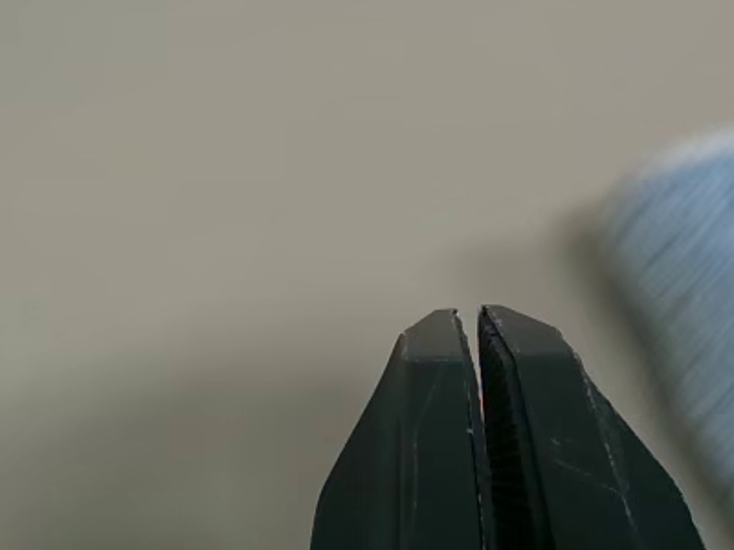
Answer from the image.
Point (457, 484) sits 6.3cm from the camera.
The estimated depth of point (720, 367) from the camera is 14.1cm.
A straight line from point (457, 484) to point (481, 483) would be 0.3cm long.
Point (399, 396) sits 7.4cm from the camera.
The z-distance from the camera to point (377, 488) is 6.5cm.
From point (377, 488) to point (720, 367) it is 10.2cm.
